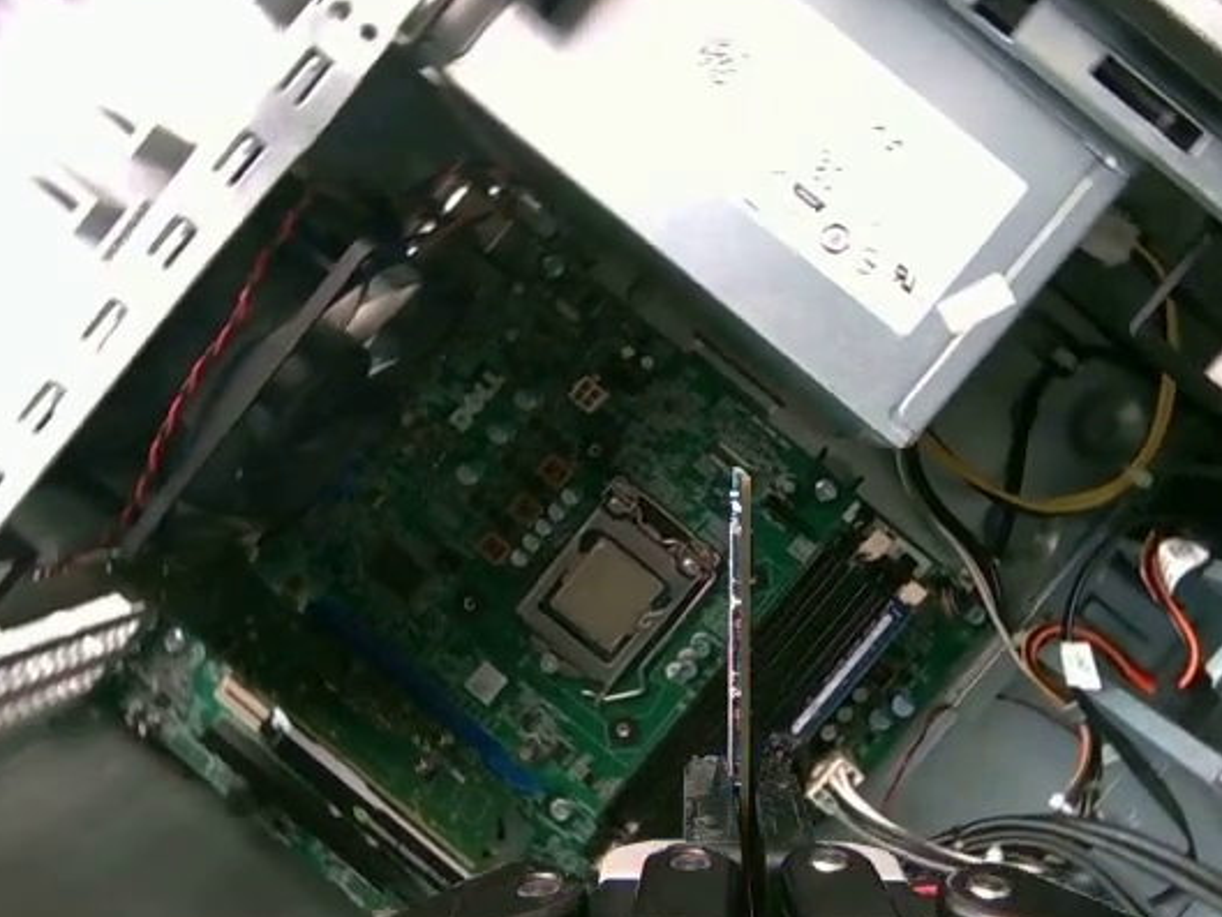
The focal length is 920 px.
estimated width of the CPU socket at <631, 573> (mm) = 66
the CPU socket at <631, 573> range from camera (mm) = 339
